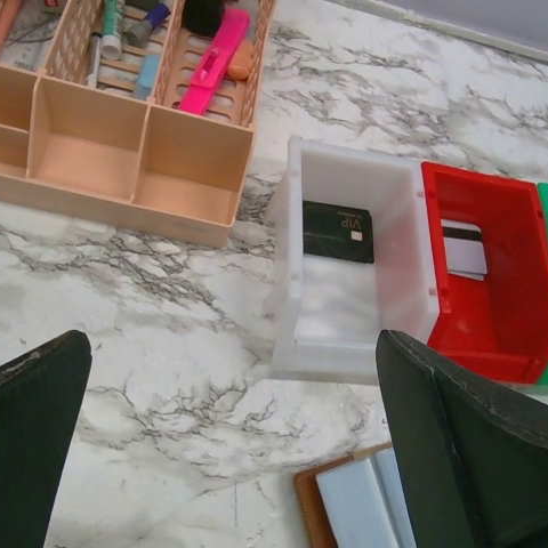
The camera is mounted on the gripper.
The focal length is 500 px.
**Question:** Is the black card at a distance of less than 60 centimeters from the tips of the gripper fingers?
**Answer:** yes

**Question:** Is the white bin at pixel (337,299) at a distance of less than 40 centimeters from the tips of the gripper fingers?
**Answer:** yes

